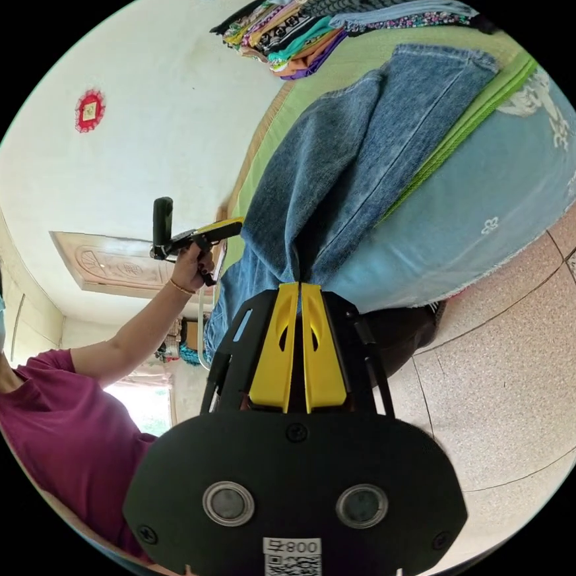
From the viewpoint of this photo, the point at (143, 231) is 1171 mm away.
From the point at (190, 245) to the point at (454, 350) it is 817 mm.
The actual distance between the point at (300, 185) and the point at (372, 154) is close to 85 mm.
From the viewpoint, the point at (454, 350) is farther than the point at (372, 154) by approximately 296 mm.
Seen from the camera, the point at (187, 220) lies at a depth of 1190 mm.
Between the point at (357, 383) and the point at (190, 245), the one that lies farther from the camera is the point at (190, 245).
